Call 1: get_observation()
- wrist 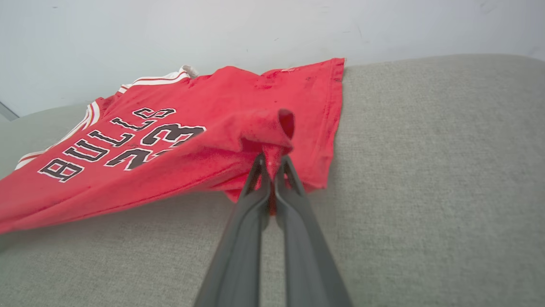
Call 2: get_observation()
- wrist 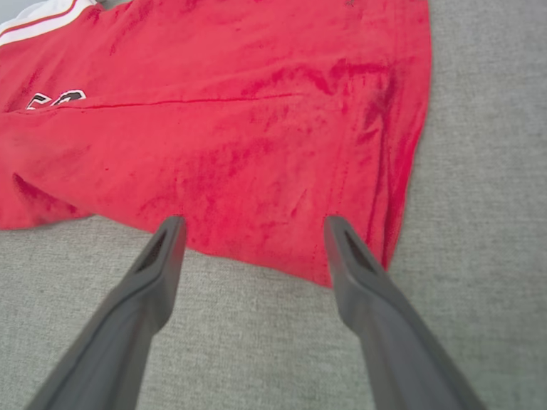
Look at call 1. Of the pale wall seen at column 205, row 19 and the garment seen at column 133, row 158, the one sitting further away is the pale wall.
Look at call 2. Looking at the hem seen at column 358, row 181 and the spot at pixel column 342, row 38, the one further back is the spot at pixel column 342, row 38.
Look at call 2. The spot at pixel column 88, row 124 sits 8.3 inches from the camera.
